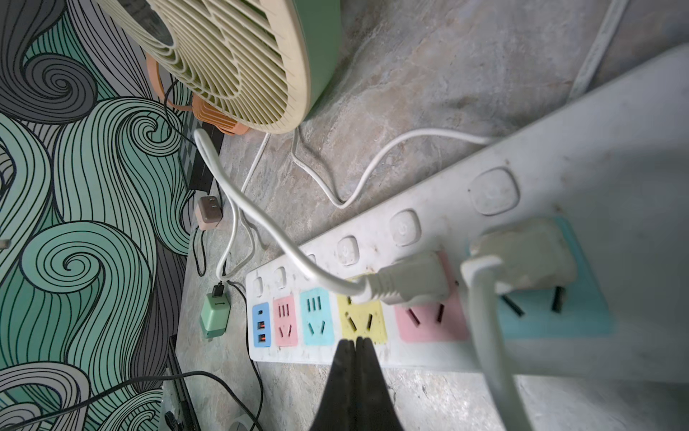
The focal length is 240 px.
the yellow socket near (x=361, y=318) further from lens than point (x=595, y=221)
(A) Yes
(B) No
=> (A)
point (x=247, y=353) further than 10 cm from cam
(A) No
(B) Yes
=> (B)
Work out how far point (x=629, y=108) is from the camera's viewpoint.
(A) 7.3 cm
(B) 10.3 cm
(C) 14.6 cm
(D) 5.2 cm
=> (A)
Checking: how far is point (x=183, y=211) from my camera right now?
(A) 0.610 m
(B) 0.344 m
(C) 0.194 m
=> (A)
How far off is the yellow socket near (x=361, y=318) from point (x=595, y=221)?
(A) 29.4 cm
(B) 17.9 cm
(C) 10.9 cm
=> (C)
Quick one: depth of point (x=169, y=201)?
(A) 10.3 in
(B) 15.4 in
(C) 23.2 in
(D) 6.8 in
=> (C)
